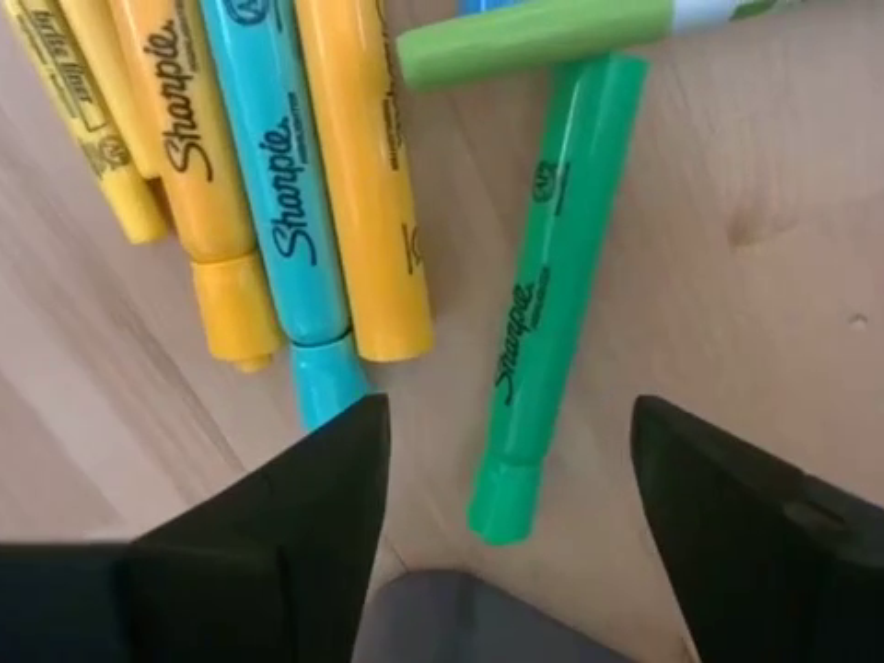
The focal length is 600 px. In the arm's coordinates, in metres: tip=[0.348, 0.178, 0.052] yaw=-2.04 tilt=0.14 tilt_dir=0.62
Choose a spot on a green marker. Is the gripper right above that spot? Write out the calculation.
Green marker: at (546, 297)
Where the gripper would land: (522, 373)
Gap right in the picture ≈ 0.005 m
Gap up in the picture ≈ 0.019 m
Picture right, in the arm's axes = (cos(yaw), sin(yaw)) = (cos(-2.04), sin(-2.04)) = (-0.452, -0.892)
Picture up, in the arm's axes = (-sin(yaw), cos(yaw)) = (0.892, -0.452)
Move = gap right × picture right + gap up × picture up = 0.005 × (-0.452, -0.892) + 0.019 × (0.892, -0.452) = (0.015, -0.013) m
Goal = tip + move = (0.348, 0.178) + (0.015, -0.013) = (0.363, 0.165) m
Length of the move = √(0.015² + (-0.013)²) = 0.01985 m
Lined up (within 0.02 m)? 0.01985 < 0.02, so yes
